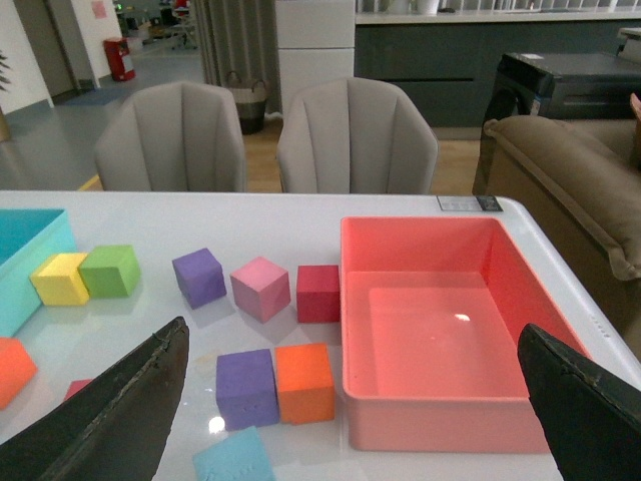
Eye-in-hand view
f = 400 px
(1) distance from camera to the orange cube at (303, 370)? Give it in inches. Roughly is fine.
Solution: About 17 in.
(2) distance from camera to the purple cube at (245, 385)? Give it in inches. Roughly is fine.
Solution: About 16 in.
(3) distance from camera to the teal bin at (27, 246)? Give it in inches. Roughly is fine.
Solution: About 23 in.
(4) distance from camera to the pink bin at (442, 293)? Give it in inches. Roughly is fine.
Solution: About 24 in.
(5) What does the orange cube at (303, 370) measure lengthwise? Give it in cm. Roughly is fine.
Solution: It measures roughly 9 cm.
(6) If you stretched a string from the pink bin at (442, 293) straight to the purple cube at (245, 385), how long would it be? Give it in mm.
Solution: Straight line: 345 mm.
